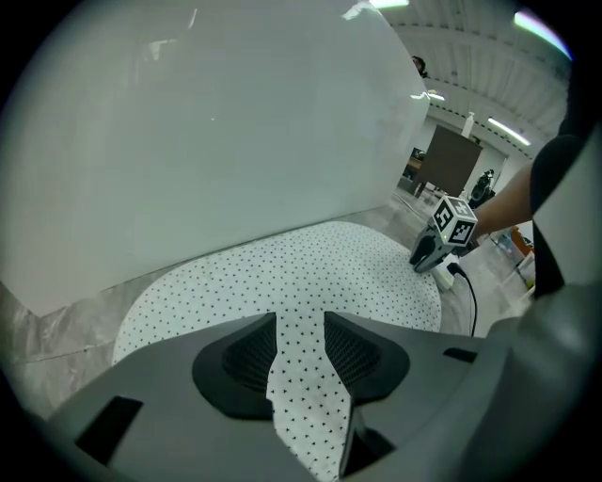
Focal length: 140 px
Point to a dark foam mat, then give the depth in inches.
I don't see the dark foam mat anywhere in the frame.
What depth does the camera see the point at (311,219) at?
14.9 inches.
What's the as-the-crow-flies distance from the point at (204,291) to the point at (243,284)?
2.6 inches.
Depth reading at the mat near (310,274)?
10.6 inches.
